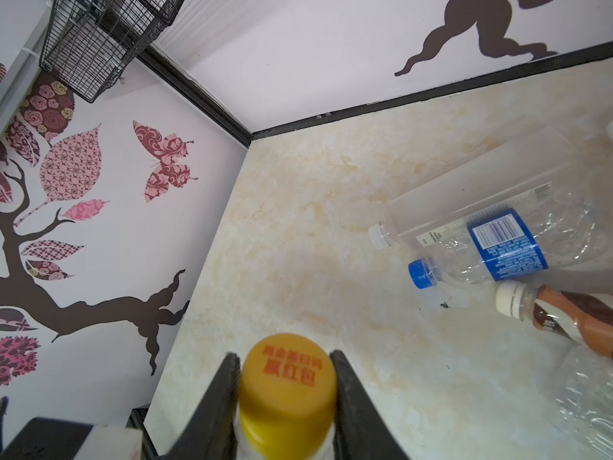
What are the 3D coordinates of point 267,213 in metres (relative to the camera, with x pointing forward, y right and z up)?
(0.566, -0.091, 0.035)

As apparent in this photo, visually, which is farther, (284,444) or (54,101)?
(54,101)

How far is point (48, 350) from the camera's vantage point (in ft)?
1.583

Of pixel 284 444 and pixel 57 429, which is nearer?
pixel 284 444

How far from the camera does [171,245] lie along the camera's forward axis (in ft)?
2.115

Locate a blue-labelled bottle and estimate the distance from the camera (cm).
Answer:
[504, 242], 25.7 cm

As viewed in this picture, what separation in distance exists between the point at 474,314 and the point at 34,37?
0.774 m

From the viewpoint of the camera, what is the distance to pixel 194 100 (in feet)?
2.057

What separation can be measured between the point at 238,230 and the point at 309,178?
213 mm

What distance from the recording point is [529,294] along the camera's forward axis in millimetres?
252

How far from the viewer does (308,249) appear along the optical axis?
46.1cm

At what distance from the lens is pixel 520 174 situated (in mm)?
271

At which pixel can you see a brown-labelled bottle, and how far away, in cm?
(583, 326), 22.2 cm

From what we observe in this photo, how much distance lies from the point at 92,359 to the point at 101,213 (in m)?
0.303

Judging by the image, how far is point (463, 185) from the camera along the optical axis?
29.3 cm

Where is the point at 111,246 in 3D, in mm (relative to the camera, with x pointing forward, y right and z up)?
(544, -440, -34)

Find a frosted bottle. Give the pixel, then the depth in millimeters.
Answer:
[485, 187], 282 millimeters

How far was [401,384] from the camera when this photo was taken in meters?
0.313
